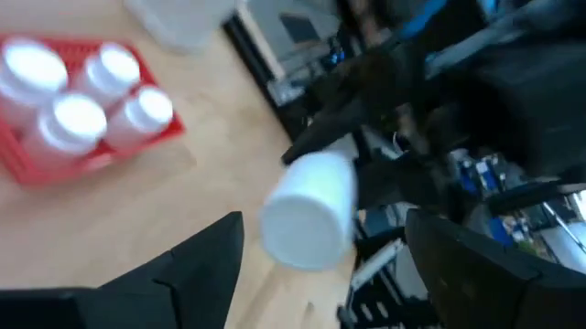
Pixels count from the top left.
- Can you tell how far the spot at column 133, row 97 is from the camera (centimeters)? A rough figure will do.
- ~29 centimeters
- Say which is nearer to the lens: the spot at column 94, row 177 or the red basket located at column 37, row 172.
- the red basket located at column 37, row 172
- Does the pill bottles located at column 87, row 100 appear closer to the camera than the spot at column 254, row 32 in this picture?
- yes
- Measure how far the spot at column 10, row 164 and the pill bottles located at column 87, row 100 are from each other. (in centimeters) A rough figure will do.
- ~8 centimeters
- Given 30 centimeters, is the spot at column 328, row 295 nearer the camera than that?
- no
